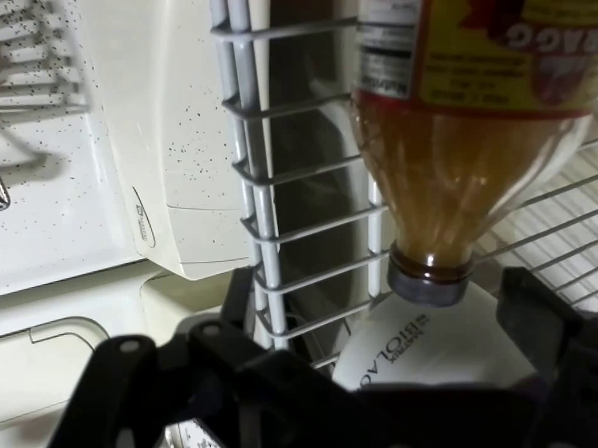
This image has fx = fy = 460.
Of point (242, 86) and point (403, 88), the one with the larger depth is point (242, 86).
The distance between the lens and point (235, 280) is 142 mm.
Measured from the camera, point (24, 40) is 368 mm away.
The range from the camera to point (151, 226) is 437 mm.
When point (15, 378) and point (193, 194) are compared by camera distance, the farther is point (15, 378).
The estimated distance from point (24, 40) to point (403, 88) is 371 mm.
